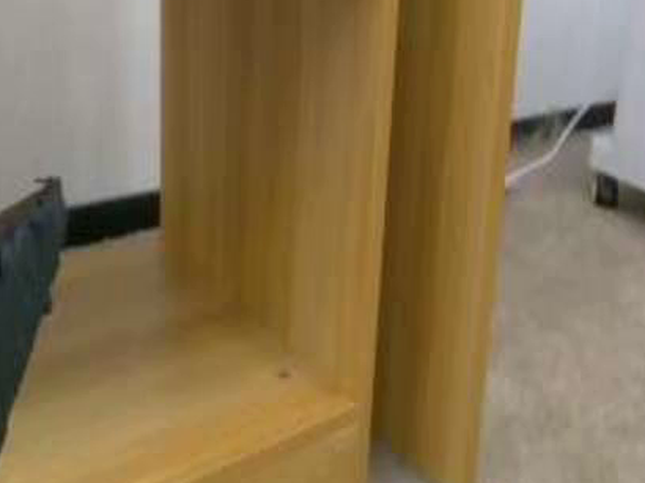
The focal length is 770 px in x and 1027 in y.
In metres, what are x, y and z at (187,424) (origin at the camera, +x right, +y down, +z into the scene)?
(-0.112, 0.114, 0.636)

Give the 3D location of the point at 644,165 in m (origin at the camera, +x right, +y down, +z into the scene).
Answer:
(0.569, -0.100, 1.337)

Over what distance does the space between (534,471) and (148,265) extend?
0.450 metres

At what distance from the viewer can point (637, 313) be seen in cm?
106.9

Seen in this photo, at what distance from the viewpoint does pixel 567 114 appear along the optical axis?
182.7 cm

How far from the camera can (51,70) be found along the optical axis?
3.435 ft

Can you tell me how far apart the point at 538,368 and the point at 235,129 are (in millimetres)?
439

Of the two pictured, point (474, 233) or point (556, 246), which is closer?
point (474, 233)

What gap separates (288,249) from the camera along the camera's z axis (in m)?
0.727

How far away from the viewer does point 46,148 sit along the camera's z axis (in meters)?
1.070

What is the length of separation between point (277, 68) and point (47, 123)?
0.497m

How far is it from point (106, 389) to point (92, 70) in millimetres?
517

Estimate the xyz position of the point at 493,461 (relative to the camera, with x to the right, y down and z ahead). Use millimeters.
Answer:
(174, 168, 778)

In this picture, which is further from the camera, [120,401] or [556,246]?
[556,246]

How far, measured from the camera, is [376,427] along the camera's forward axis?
31.28 inches

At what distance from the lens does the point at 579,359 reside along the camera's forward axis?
3.129 feet

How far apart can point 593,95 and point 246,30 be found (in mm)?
1357

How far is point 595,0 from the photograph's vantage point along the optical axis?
1776 millimetres

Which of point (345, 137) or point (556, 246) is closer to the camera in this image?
point (345, 137)

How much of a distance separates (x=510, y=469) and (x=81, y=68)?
2.320 feet

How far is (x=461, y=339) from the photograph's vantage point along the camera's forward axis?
689mm
